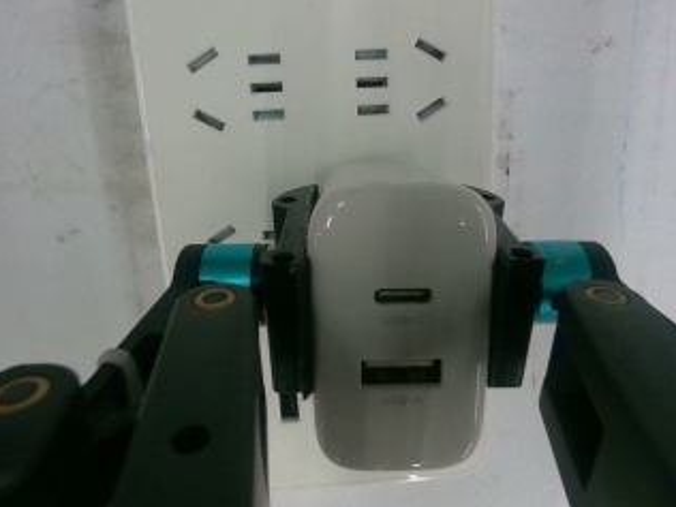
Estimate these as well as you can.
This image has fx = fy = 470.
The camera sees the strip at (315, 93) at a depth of 11 cm.
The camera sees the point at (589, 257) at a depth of 8 cm.
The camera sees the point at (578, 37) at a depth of 14 cm.
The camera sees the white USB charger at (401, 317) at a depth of 9 cm.
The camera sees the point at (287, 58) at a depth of 11 cm.
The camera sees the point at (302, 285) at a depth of 8 cm.
